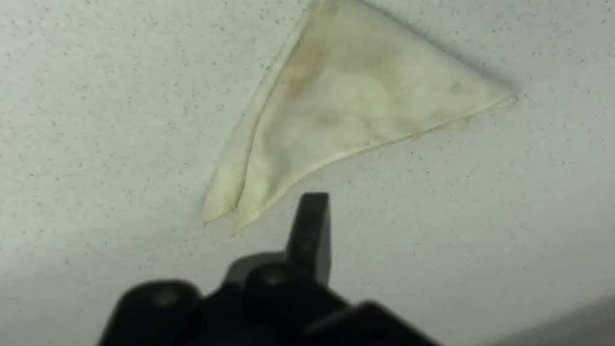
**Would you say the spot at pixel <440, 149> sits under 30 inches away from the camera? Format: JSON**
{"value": true}

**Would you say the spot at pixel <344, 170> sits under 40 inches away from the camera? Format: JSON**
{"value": true}

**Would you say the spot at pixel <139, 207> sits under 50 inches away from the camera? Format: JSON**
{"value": true}

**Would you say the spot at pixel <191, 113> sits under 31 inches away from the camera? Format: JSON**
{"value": true}

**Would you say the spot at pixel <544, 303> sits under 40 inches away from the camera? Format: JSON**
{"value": true}

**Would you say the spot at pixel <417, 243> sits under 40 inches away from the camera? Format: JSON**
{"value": true}

